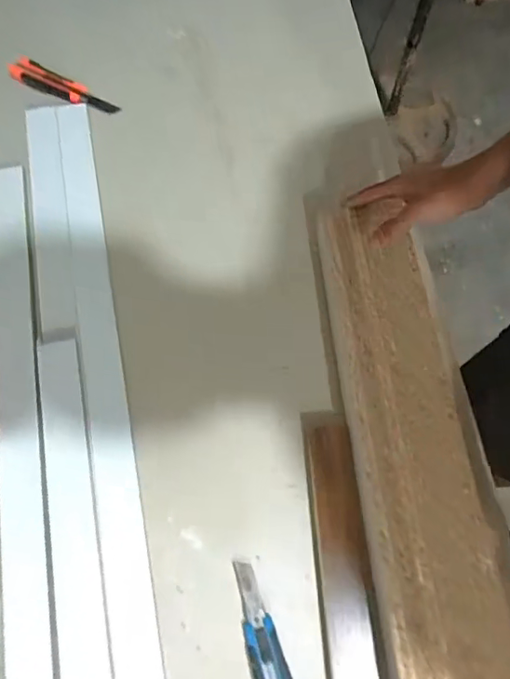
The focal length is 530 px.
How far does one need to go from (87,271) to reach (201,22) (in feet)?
1.495

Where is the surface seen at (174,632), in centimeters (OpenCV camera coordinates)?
(-8.0, 29.3, 51.9)

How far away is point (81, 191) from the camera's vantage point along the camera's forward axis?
0.737 metres

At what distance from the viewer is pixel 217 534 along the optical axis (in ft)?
1.837

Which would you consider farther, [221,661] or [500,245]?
[500,245]

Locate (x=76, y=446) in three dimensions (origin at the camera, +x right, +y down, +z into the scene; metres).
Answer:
(-0.193, 0.116, 0.570)

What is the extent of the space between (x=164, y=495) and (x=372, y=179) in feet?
2.099

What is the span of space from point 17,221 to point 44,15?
427 millimetres

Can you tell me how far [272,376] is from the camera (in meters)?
0.616

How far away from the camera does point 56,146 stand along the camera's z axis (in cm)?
73.4

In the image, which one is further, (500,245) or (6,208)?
(500,245)

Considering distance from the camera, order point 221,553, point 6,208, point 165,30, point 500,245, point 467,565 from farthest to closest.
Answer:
1. point 500,245
2. point 165,30
3. point 6,208
4. point 221,553
5. point 467,565

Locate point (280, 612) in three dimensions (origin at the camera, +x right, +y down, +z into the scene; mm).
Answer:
(26, 278, 530)

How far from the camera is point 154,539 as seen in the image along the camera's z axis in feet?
1.805

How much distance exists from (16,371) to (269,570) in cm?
35.8

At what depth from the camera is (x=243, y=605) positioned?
527 millimetres

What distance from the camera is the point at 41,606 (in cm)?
53.9

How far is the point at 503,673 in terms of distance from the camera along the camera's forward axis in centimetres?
46.1

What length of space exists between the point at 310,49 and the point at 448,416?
699mm

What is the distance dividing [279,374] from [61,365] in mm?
250

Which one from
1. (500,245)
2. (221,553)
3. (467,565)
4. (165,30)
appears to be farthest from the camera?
(500,245)

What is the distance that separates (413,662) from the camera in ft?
1.524

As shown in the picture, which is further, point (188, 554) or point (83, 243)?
point (83, 243)
